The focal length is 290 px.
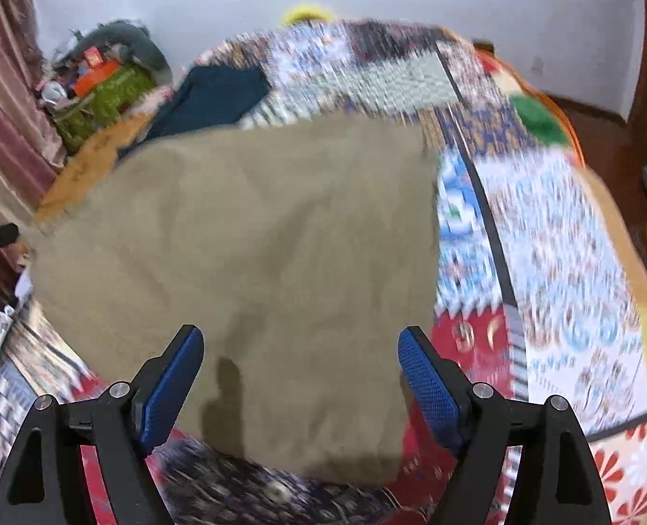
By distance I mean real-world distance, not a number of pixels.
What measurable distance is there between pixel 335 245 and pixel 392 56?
0.52 metres

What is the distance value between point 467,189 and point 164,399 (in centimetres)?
27.4

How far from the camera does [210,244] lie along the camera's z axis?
178mm

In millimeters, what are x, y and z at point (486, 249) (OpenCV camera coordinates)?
(127, -9, 203)

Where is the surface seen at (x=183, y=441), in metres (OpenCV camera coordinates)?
(-0.066, 0.088, 0.112)

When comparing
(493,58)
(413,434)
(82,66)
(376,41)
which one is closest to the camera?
(413,434)

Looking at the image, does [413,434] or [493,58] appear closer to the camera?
[413,434]

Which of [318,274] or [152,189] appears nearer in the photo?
[318,274]

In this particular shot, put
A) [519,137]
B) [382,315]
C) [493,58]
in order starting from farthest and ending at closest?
1. [493,58]
2. [519,137]
3. [382,315]

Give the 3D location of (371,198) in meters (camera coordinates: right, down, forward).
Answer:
(0.037, -0.049, 0.220)

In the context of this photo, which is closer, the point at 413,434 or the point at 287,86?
the point at 413,434

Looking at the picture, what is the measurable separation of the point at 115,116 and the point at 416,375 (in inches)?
68.01

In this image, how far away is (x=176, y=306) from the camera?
150 mm

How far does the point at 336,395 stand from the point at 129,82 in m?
1.83

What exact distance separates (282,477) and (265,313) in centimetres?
9.0

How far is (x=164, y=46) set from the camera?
1.17 metres

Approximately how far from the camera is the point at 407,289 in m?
0.18

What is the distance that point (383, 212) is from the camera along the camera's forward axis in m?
0.21

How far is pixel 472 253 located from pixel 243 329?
6.79 inches

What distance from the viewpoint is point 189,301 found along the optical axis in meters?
0.15

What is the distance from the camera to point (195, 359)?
10.0 centimetres

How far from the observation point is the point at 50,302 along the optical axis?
0.14 m

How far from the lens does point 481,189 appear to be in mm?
237
